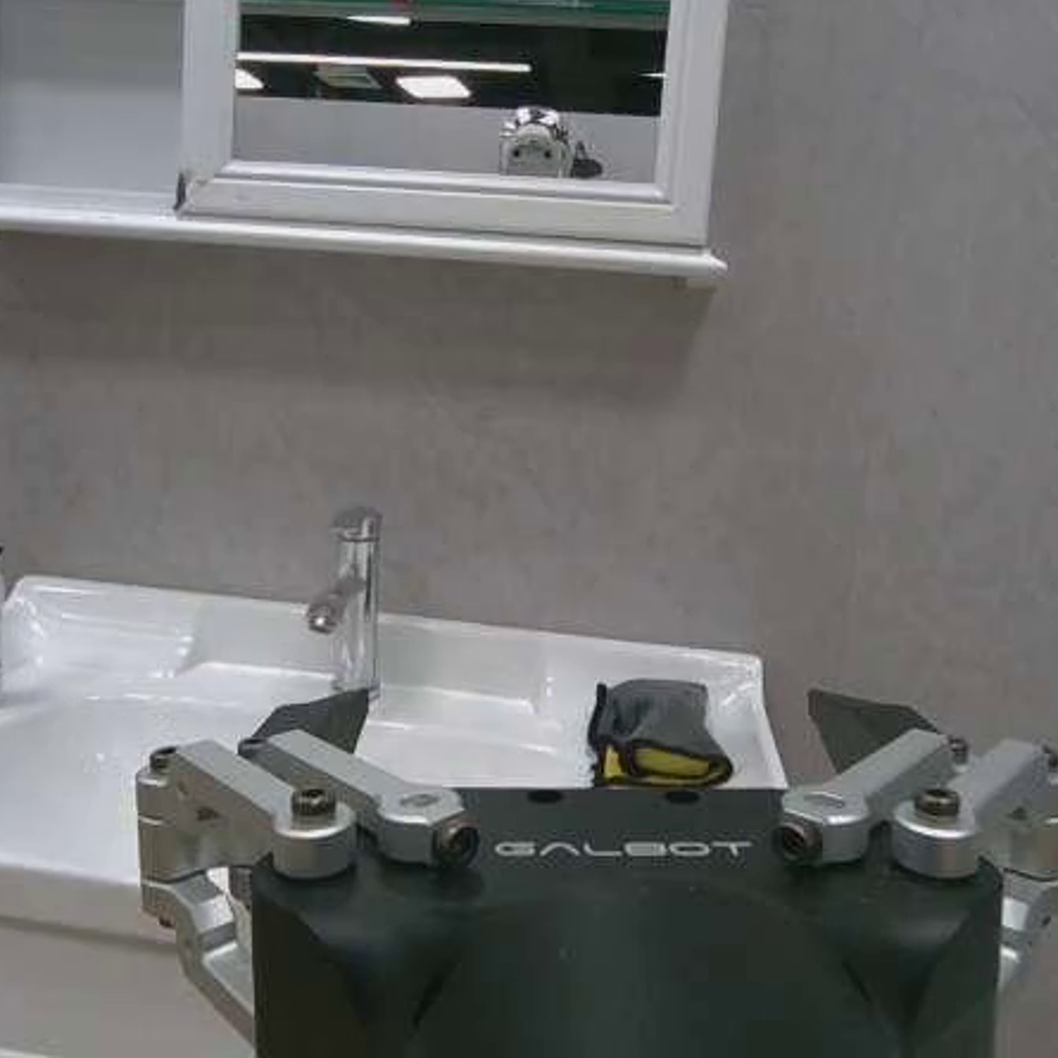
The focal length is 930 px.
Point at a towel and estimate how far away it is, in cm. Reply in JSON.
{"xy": [657, 738], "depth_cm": 79.0}
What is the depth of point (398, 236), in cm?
83.3
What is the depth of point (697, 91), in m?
0.789
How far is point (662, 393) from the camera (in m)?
0.936
